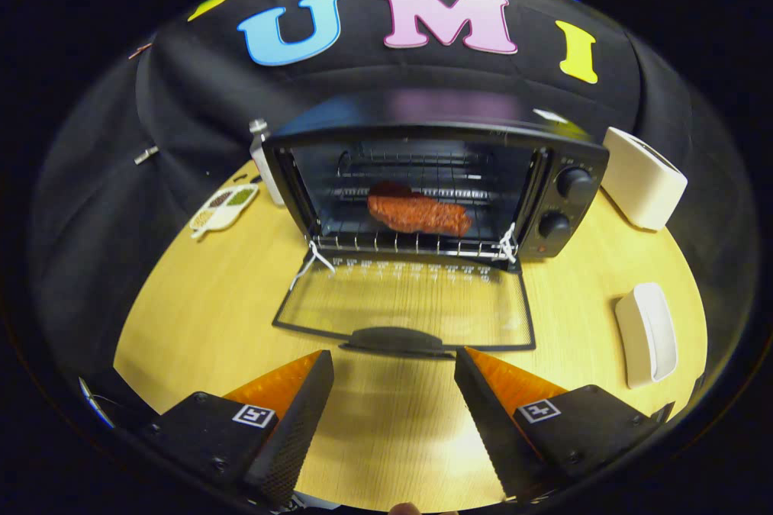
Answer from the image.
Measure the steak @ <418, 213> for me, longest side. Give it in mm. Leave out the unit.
106
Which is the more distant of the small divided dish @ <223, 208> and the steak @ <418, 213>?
small divided dish
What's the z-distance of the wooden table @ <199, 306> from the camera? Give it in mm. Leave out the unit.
311
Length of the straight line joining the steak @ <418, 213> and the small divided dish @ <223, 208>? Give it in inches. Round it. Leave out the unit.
18
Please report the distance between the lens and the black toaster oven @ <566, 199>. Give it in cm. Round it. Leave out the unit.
19
